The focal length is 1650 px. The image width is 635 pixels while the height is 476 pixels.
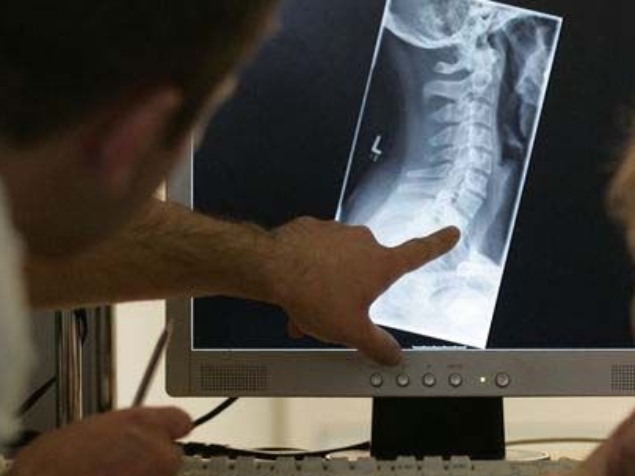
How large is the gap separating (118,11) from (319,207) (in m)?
0.77

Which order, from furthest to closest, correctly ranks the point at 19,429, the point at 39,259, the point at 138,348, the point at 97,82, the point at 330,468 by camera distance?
1. the point at 138,348
2. the point at 19,429
3. the point at 330,468
4. the point at 39,259
5. the point at 97,82

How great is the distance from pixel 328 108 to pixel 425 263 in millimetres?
185

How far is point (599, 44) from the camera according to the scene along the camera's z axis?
1663 mm

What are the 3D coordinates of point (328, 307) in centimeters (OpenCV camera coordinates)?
(1, 7, 161)

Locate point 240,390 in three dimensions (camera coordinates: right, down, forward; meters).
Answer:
(-0.08, 0.15, 1.66)

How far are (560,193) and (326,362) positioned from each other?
0.95 ft

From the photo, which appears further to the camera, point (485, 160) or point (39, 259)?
point (485, 160)

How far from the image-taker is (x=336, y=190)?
65.7 inches

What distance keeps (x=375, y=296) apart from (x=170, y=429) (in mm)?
348

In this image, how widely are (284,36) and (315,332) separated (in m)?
0.30

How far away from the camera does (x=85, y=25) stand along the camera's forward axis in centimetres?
91

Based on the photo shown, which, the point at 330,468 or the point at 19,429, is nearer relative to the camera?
the point at 330,468

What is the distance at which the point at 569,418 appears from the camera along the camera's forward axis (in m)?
3.64

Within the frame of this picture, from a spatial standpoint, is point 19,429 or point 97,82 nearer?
point 97,82

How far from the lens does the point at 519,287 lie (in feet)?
5.44

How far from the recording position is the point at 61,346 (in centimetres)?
171

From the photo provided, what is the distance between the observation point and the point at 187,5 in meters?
0.94

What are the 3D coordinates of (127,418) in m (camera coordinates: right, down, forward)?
(-0.15, 0.14, 1.32)

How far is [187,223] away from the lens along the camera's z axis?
1.62m

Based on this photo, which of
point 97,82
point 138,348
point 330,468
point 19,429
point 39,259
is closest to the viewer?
point 97,82

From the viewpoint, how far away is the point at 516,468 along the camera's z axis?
4.72 feet

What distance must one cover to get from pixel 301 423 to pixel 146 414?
2.31m
